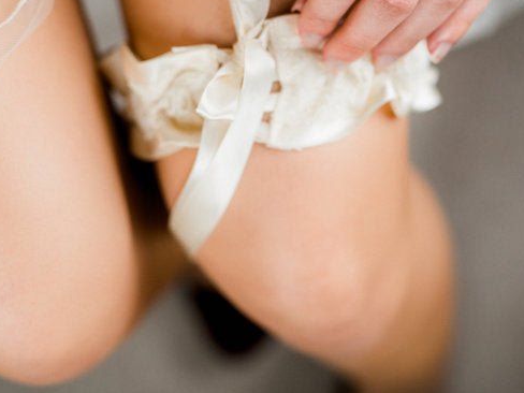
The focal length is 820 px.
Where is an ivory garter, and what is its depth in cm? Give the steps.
Location: (249, 99)
Edges: (133, 128), (426, 54)
Size in the image = √((426 - 133)² + (128 - 54)²) = 302 px
Real size ≈ 14.1 cm
Depth = focal length × real size / size in the image = 820 × 14.1 / 302 = 38.3 cm
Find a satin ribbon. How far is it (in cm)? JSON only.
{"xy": [230, 107], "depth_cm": 37.1}
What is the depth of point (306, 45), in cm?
37.6
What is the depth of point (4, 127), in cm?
37.9
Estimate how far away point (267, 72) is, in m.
0.371
